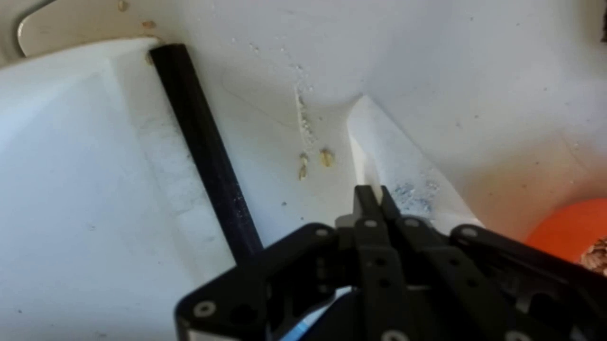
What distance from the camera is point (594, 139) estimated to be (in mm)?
201

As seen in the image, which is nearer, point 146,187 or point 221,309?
point 221,309

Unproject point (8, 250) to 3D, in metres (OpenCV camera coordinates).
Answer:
(-0.173, 0.046, 0.203)

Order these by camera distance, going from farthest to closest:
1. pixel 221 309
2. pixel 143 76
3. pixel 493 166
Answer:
pixel 493 166
pixel 143 76
pixel 221 309

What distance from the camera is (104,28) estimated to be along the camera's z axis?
0.188m

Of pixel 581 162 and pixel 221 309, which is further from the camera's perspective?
pixel 581 162

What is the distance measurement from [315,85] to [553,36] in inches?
5.23

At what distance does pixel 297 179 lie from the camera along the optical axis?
0.203 meters

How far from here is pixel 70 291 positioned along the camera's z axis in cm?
21.0

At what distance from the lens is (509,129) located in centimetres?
19.9

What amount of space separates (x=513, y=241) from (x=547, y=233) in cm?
10.2

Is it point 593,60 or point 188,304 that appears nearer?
point 188,304

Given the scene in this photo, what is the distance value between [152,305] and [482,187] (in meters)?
0.210

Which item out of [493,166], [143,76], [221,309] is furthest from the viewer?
[493,166]

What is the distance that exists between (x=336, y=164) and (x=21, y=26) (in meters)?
0.188

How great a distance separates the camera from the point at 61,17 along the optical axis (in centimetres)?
18.7

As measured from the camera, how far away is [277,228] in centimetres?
20.9

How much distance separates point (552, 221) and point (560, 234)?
0.016 meters

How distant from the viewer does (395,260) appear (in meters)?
0.098

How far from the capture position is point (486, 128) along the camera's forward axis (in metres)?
0.199

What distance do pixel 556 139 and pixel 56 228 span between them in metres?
0.294

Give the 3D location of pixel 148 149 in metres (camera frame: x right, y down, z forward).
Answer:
(-0.087, -0.012, 0.191)

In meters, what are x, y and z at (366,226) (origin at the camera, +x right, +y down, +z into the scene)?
(0.022, 0.020, 0.125)
